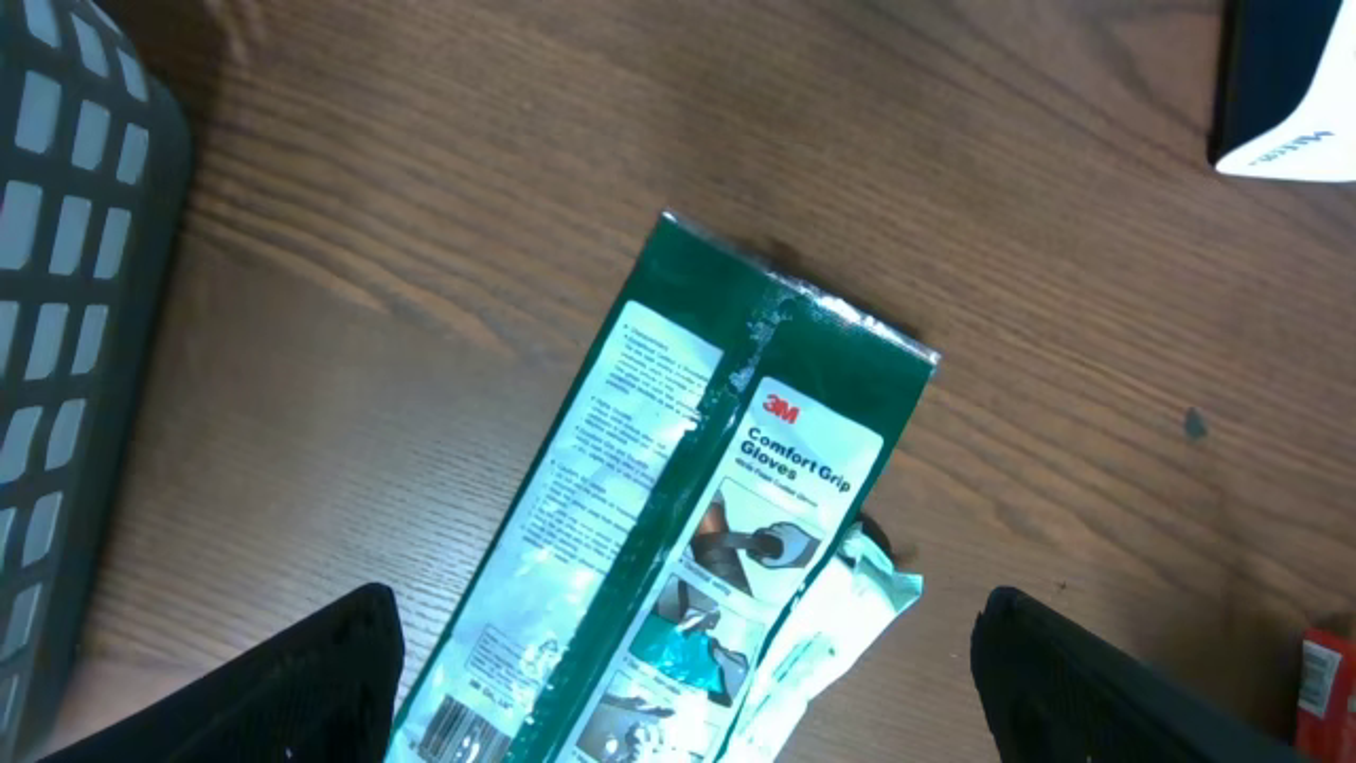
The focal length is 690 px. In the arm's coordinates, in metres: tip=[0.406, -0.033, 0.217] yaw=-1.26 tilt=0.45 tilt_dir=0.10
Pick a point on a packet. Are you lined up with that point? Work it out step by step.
Packet: pixel (742, 401)
Where the gripper would land: (632, 449)
Offset right in the image ≈ 0.048 m
Offset up in the image ≈ 0.021 m
Image right, in the arm's axes = (cos(yaw), sin(yaw)) = (cos(-1.26), sin(-1.26)) = (0.306, -0.952)
Image up, in the arm's axes = (-sin(yaw), cos(yaw)) = (0.952, 0.306)
Move = offset right · image right + offset up · image up = 0.048 · (0.306, -0.952) + 0.021 · (0.952, 0.306) = (0.035, -0.039) m
New position = tip + move = (0.406, -0.033) + (0.035, -0.039) = (0.441, -0.072) m
Distance to move = √(0.035² + (-0.039)²) = 0.052 m
Lined up (within 0.02 m)? 0.052 ≥ 0.02, so no
